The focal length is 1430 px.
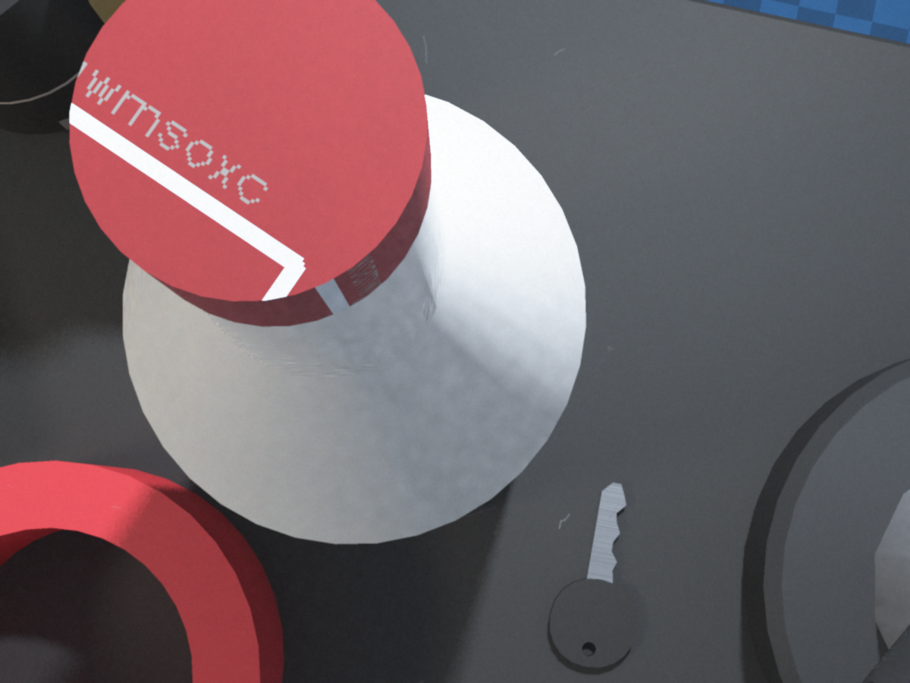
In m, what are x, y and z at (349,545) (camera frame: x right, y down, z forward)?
(-0.031, 0.059, 0.414)

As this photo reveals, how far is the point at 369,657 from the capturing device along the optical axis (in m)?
0.410

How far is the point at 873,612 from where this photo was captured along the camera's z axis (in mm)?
376

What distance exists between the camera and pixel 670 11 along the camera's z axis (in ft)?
1.414

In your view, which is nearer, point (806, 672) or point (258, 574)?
point (806, 672)

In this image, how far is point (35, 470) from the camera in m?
0.369

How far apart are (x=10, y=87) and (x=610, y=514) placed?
0.666ft

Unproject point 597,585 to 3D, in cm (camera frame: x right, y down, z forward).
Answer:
(4.1, 7.0, 40.8)

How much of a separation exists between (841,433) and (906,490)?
23mm

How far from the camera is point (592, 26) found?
43.1 cm

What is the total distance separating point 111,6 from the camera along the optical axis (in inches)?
12.59

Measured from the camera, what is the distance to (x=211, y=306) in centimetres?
12.4

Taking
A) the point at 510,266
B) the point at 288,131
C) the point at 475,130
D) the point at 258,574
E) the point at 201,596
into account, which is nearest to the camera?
the point at 288,131

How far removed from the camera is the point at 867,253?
42.2cm

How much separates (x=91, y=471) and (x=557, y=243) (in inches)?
7.36

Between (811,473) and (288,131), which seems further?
(811,473)

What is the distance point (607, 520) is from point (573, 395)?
1.47 inches

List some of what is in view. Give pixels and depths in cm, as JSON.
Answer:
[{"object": "key", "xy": [596, 598], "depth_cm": 40.8}]
